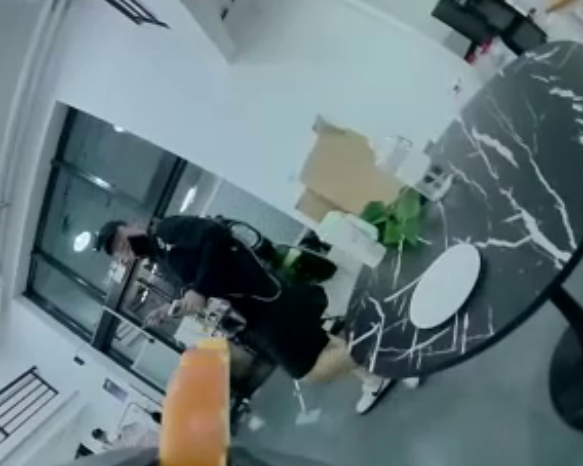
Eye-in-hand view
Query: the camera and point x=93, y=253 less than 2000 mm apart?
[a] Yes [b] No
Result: b
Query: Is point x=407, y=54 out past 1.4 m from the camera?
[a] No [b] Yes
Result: b
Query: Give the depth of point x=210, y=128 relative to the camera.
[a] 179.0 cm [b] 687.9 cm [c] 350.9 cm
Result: c
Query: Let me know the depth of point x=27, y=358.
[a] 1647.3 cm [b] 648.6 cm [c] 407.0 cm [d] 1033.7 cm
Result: c
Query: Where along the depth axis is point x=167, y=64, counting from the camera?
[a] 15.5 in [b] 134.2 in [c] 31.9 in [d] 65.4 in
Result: b
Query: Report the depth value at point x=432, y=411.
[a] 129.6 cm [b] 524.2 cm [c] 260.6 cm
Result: a
